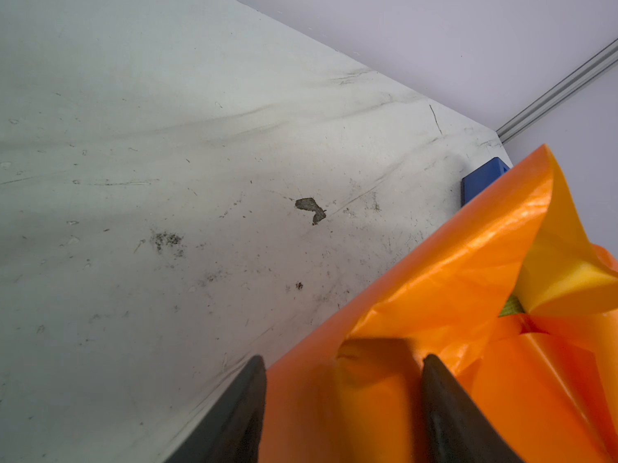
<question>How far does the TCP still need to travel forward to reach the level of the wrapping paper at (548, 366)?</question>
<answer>1.6 centimetres</answer>
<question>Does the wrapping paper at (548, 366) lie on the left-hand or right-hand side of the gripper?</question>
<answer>right</answer>
